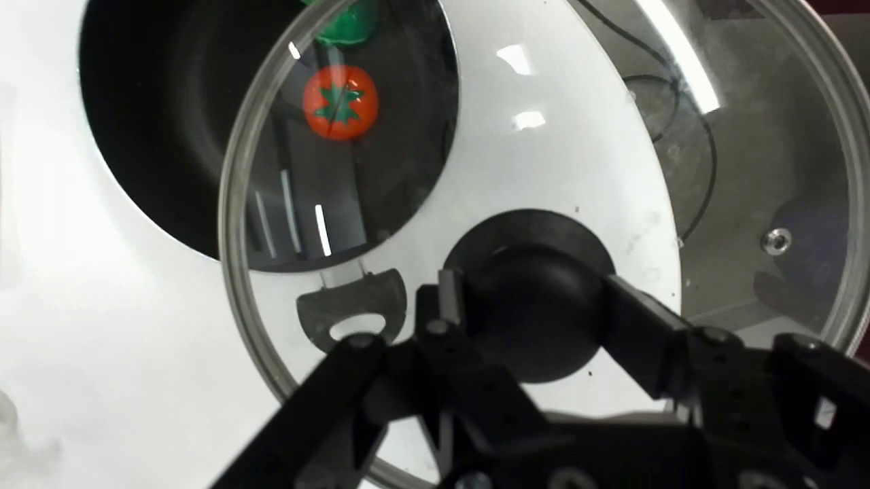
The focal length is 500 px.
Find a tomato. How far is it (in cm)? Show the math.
Location: (340, 96)
Endpoints: (302, 102), (378, 102)
Apparent span = 378 - 302 = 76 px
Physical span ≈ 5.8 cm
Distance = focal length * physical span / apparent span = 500 * 5.8 / 76 = 38.2 cm
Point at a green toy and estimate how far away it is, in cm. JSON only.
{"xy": [349, 29], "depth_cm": 36.6}
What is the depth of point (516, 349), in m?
0.15
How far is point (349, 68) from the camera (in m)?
0.38
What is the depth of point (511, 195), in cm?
44.1
